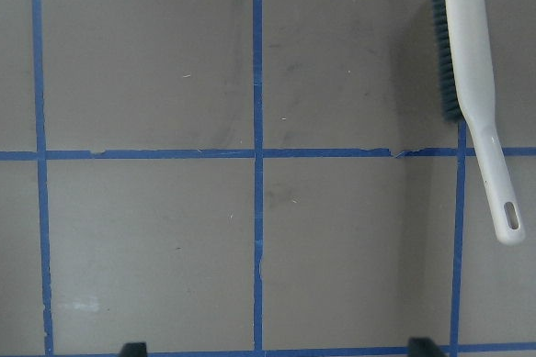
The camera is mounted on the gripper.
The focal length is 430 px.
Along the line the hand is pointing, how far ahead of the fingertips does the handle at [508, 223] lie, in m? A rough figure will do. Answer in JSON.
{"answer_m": 0.26}
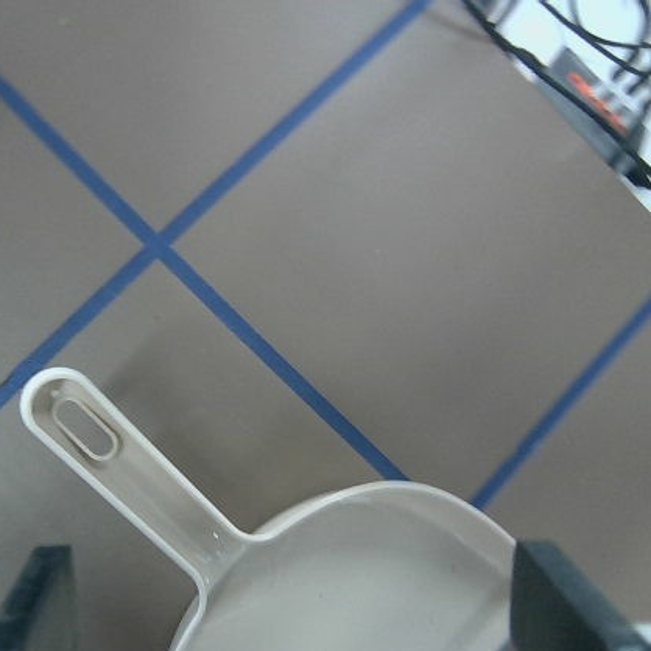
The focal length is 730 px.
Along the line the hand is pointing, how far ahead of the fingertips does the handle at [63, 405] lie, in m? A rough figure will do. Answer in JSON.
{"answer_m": 0.23}
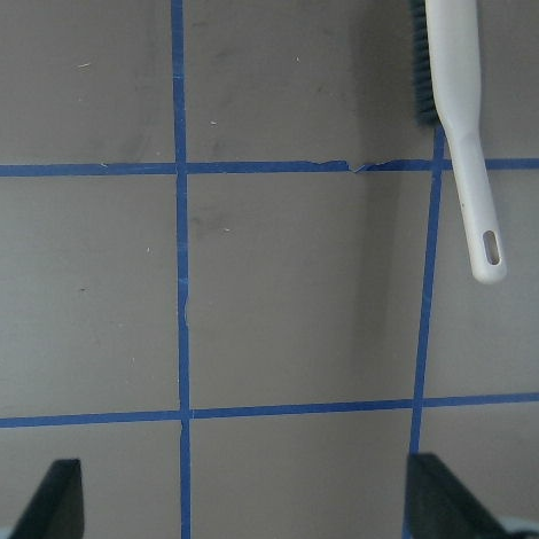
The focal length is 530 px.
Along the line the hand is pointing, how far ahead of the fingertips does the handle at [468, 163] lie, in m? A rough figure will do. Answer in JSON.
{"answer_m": 0.28}
